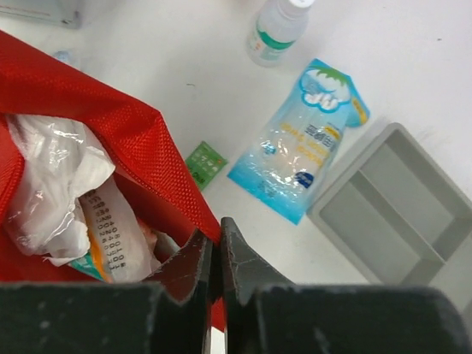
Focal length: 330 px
What's the depth of the blue sachet at column 303, row 143 in this frame, in cm? Round it. Write numbers in words.
Answer: Thirty-six centimetres
Can you see whether the green box at column 206, row 162 or the grey tray at column 411, row 223 is farther from the camera?
Answer: The grey tray
Tell me the distance between the camera and the white bottle at column 282, row 18. Answer in cm. Round it. Write numbers in words.
Answer: Thirty centimetres
Pixel column 396, row 248 — depth, in cm? Round it. Write numbers in words.
Answer: Thirty-nine centimetres
